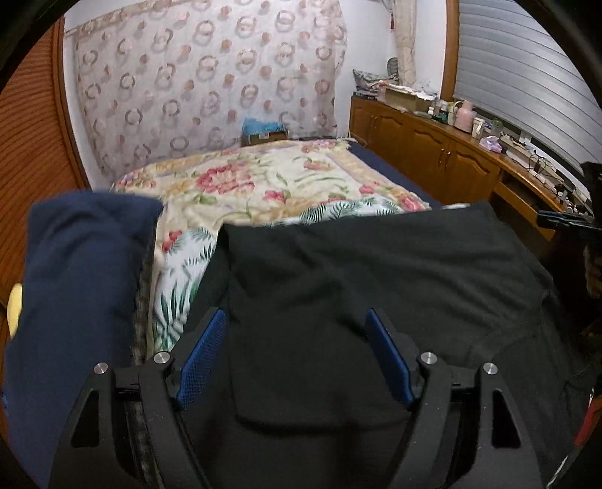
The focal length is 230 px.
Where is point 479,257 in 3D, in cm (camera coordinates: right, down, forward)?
(25.5, 0.5, 24.7)

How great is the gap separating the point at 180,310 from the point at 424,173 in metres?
1.709

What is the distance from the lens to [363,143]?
1.938m

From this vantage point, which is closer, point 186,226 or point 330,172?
point 186,226

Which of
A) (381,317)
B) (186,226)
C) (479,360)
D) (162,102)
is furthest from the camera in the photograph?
(162,102)

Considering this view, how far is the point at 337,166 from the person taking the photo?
108.2cm

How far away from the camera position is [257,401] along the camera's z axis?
0.440 ft

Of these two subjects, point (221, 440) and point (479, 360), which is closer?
point (221, 440)

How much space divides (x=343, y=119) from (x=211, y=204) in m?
1.795

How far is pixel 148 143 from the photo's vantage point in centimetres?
143.7

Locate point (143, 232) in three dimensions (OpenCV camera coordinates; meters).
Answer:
(-0.122, -0.017, 0.158)

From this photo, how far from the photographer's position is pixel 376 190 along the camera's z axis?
3.005 feet

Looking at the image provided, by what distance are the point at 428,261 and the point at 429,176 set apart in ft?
4.853

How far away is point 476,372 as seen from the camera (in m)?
0.062

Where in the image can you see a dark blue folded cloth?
[83, 286]

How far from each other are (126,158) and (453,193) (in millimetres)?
2451

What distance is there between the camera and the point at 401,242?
0.869ft

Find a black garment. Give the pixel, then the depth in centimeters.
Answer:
[376,271], 23.2 centimeters

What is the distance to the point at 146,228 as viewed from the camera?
164 millimetres
